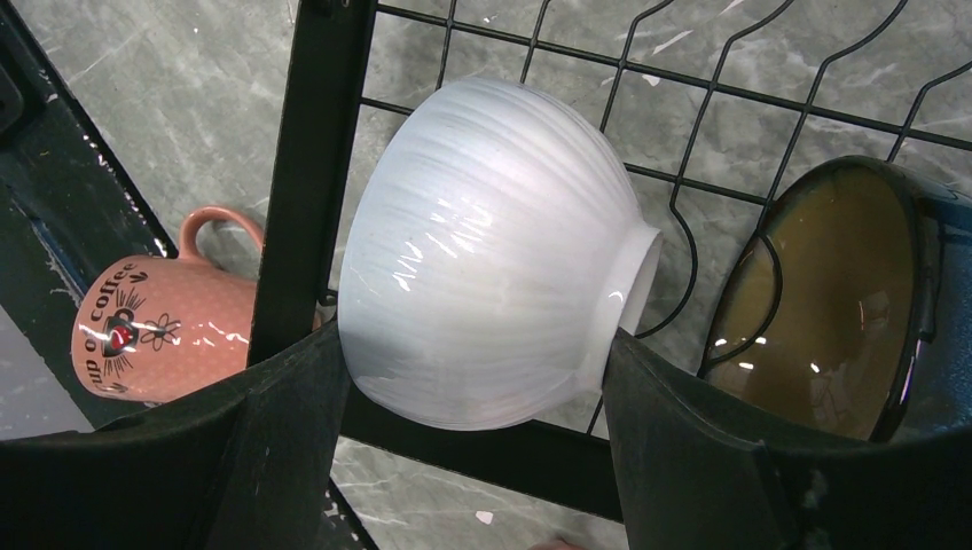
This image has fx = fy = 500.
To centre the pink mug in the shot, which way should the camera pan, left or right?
left
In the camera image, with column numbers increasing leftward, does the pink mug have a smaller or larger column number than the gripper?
larger
